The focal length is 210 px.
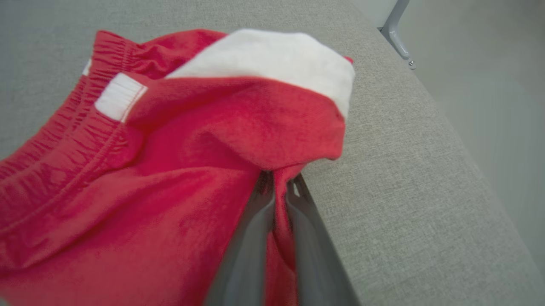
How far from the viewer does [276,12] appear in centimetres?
22.2

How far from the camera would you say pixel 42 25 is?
0.171 metres

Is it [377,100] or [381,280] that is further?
[377,100]

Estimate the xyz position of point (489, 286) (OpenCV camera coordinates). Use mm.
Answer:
(141, 88, 126)

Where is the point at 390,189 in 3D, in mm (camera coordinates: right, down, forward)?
(83, 27, 147)

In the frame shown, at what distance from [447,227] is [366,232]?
62mm

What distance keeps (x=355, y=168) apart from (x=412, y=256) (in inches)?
2.54

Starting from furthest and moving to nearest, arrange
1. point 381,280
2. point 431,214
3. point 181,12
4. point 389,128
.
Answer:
1. point 181,12
2. point 389,128
3. point 431,214
4. point 381,280

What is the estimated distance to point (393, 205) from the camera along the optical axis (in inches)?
5.58

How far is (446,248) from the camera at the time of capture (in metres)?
0.134

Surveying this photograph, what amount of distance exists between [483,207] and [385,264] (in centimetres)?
9.6

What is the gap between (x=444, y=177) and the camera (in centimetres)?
15.7

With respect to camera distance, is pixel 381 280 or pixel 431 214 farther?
pixel 431 214

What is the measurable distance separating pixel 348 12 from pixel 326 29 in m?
0.056

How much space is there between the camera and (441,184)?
0.507 ft

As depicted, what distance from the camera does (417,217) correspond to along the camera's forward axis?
0.141 meters

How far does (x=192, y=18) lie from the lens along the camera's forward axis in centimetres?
19.6

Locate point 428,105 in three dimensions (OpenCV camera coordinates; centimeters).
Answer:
(14.5, -4.2, 19.0)

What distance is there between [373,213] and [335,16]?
0.722 ft

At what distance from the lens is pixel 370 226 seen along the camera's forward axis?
133mm

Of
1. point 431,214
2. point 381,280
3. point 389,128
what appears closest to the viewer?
point 381,280

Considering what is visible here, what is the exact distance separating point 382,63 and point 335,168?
0.447ft

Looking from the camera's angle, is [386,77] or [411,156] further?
[386,77]
